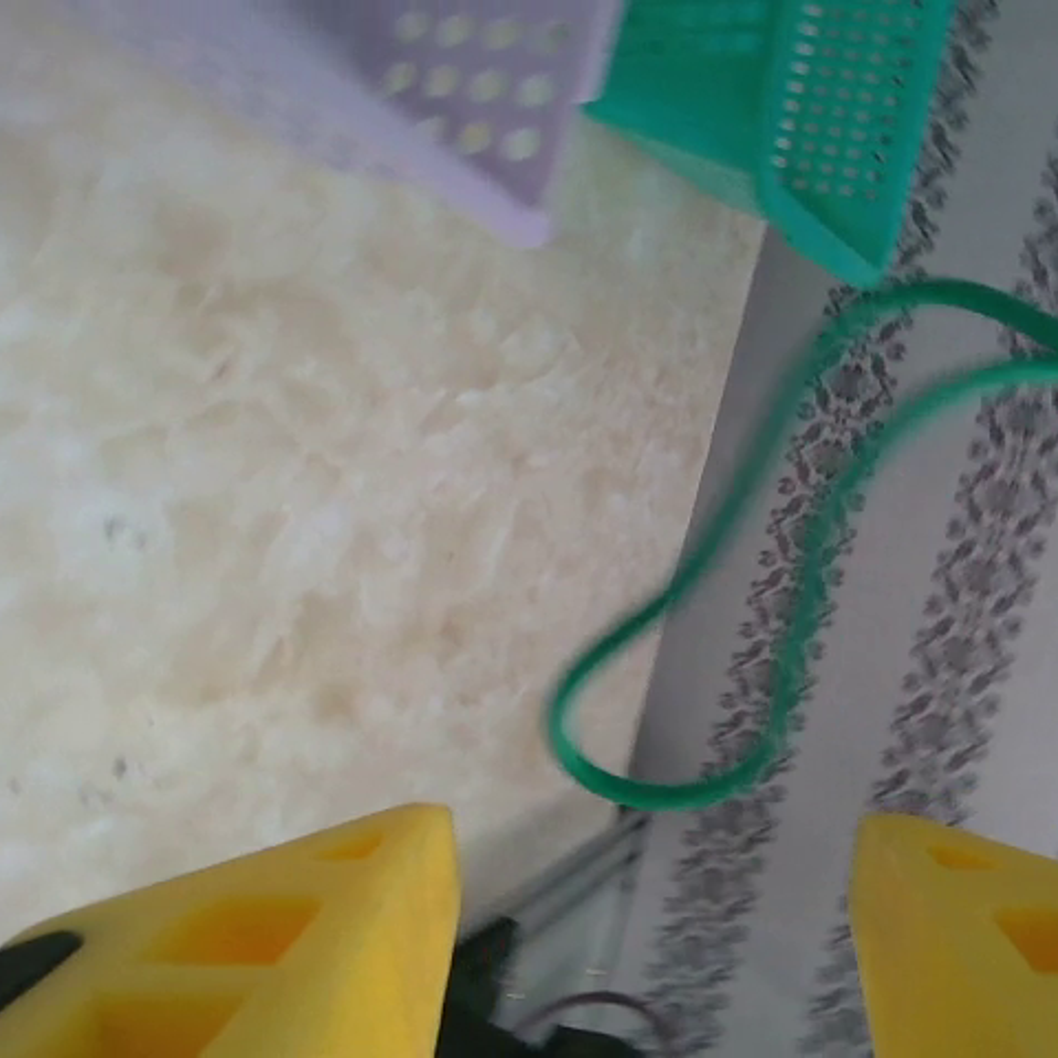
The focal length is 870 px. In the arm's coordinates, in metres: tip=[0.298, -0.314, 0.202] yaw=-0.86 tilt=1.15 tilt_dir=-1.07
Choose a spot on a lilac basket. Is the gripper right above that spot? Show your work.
Lilac basket: at (450, 98)
Going straight down, the gripper lands: left of the image
Gap right in the image: about 0.167 m
Gap up in the image: about 0.037 m
Image right, in the arm's axes = (cos(yaw), sin(yaw)) = (cos(-0.86), sin(-0.86)) = (0.652, -0.758)
Image up, in the arm's axes = (-sin(yaw), cos(yaw)) = (0.758, 0.652)
Move = gap right * image right + gap up * image up = 0.167 * (0.652, -0.758) + 0.037 * (0.758, 0.652) = (0.137, -0.102) m
New position = tip + move = (0.298, -0.314) + (0.137, -0.102) = (0.435, -0.416) m
Distance to move = sqrt(0.137^2 + (-0.102)^2) = 0.171 m
Lined up (within 0.02 m)? 0.171 >= 0.02, so no
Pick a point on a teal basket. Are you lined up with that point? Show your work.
Teal basket: at (699, 71)
Going straight down, the gripper lands: left of the image
Gap right in the image: about 0.273 m
Gap up in the image: about 0.030 m
Image right, in the arm's axes = (cos(yaw), sin(yaw)) = (cos(-0.86), sin(-0.86)) = (0.652, -0.758)
Image up, in the arm's axes = (-sin(yaw), cos(yaw)) = (0.758, 0.652)
Move = gap right * image right + gap up * image up = 0.273 * (0.652, -0.758) + 0.030 * (0.758, 0.652) = (0.201, -0.187) m
New position = tip + move = (0.298, -0.314) + (0.201, -0.187) = (0.499, -0.501) m
Distance to move = sqrt(0.201^2 + (-0.187)^2) = 0.275 m
Lined up (within 0.02 m)? 0.275 >= 0.02, so no
